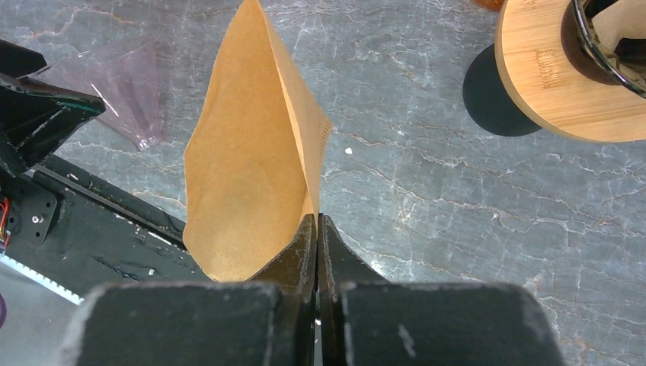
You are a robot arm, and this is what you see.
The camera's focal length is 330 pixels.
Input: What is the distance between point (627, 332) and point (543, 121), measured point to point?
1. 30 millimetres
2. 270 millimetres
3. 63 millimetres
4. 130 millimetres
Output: 2
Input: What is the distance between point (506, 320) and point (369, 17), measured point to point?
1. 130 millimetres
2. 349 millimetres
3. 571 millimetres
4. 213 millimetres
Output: 2
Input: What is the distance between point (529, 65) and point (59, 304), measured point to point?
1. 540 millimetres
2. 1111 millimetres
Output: 1
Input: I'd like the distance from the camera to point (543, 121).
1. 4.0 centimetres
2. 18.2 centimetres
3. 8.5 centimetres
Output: 2
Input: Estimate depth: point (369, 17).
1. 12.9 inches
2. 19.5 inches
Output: 1
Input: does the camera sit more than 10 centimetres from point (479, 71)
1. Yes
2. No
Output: 1
